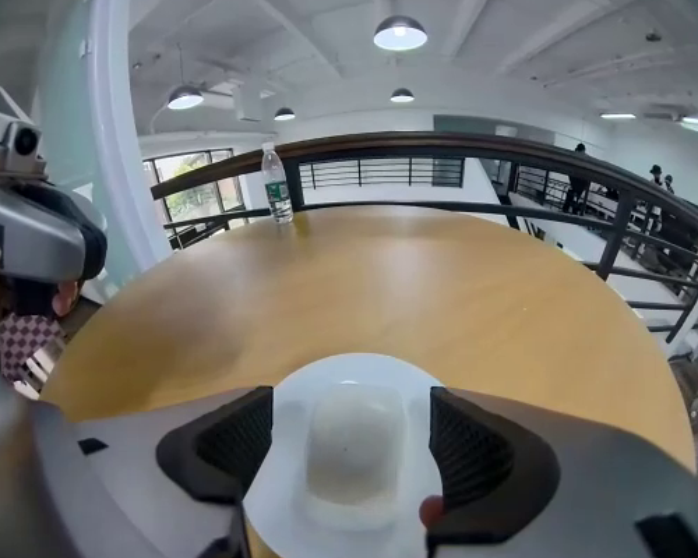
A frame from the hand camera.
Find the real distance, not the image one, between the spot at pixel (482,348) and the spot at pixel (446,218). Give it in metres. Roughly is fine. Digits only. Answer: 0.43
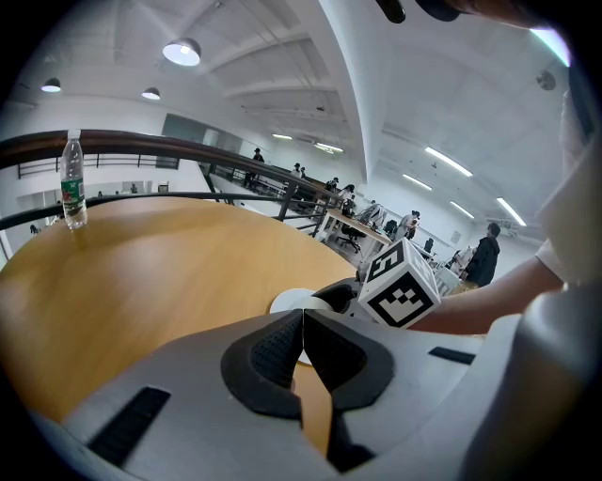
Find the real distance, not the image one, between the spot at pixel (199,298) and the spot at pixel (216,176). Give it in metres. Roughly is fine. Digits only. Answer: 6.31
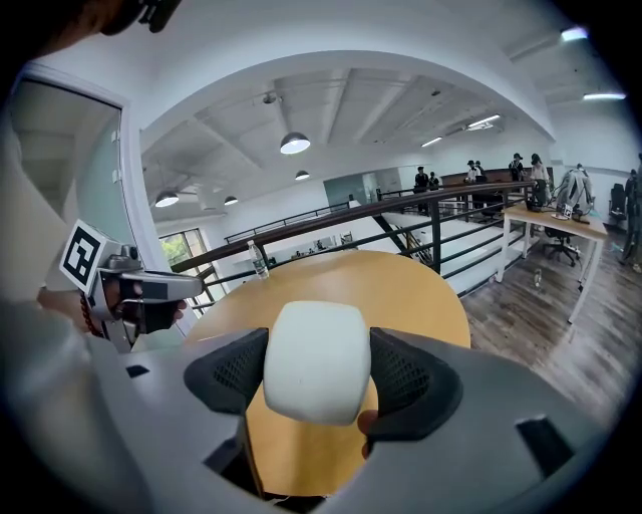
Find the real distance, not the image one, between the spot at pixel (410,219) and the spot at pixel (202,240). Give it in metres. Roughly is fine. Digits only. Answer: 7.86
